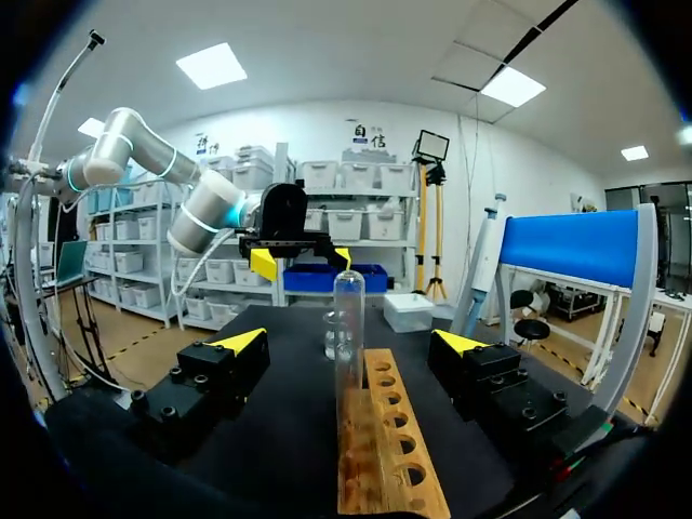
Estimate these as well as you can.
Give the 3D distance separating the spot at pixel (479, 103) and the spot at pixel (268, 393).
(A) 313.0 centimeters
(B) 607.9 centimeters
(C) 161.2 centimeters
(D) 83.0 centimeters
(A)
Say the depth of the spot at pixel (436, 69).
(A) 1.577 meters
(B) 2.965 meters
(A)
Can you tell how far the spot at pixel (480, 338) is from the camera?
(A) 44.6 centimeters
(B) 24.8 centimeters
(A)
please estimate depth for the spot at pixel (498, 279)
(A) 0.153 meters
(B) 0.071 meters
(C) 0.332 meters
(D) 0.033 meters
(C)
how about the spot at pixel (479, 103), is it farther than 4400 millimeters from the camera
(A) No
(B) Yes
(A)
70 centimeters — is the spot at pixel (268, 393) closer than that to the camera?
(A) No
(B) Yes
(B)
